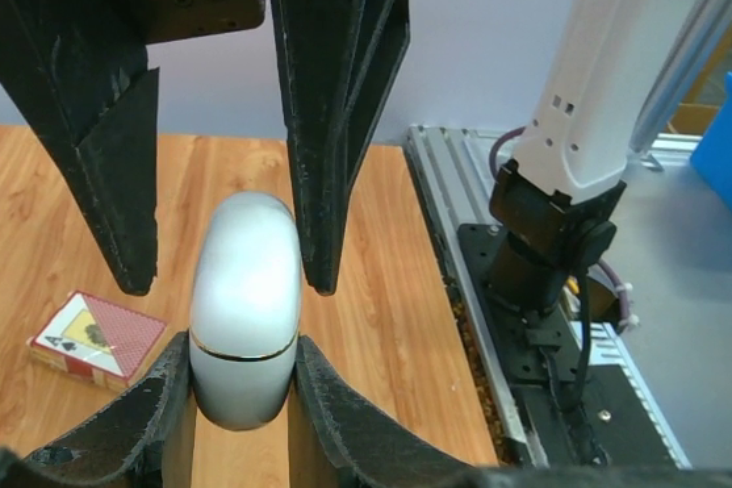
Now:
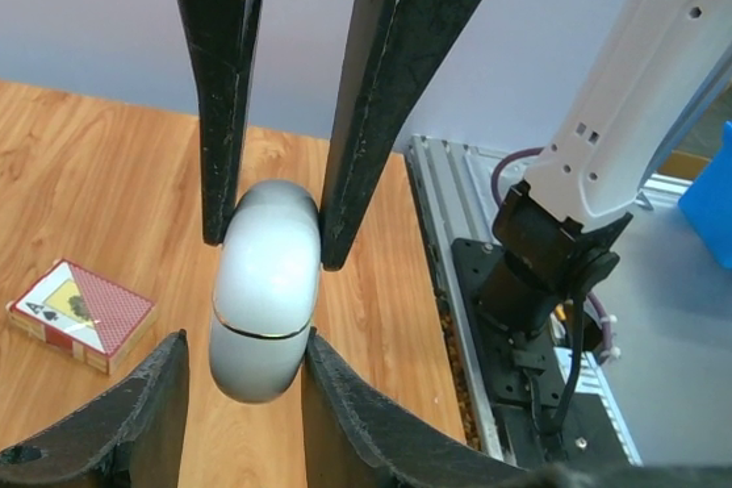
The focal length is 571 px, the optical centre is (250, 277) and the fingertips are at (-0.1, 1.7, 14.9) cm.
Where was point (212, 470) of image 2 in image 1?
[237, 478]
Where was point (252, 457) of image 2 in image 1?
[275, 462]
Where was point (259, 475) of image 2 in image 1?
[282, 479]
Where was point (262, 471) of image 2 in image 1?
[284, 476]
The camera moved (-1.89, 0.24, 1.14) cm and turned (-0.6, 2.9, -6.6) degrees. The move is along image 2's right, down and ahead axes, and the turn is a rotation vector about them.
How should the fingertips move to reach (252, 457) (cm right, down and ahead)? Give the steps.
Same point in image 1: (275, 462)
Lens distortion: small
Without the rotation = (275, 462) rotated by (0.6, -2.9, 6.6) degrees = (225, 455)
Disparity in x = 225 - 252 = -27 px
Pixels from centre = 225 - 250 = -25 px
Depth = (focal length × move right - pixels from centre × move ahead) / disparity = (571 × (-1.89) - (-25) × 1.14) / (-27) = (-1079.19 - (-28.5)) / (-27) = -1050.69 / (-27) = 38.9 cm
Right of the camera = (x - centre x) × depth / focal length = (252 - 250) × 38.9 / 571 = 0.1 cm
Down from the camera = (y - centre y) × depth / focal length = (457 - 277) × 38.9 / 571 = 12.3 cm
From the fingertips = (right, down, depth) - fingertips = (0.1, 12.3, 38.9) - (-0.1, 1.7, 14.9) = (0.2, 10.6, 24.0) cm
Between the fingers? no
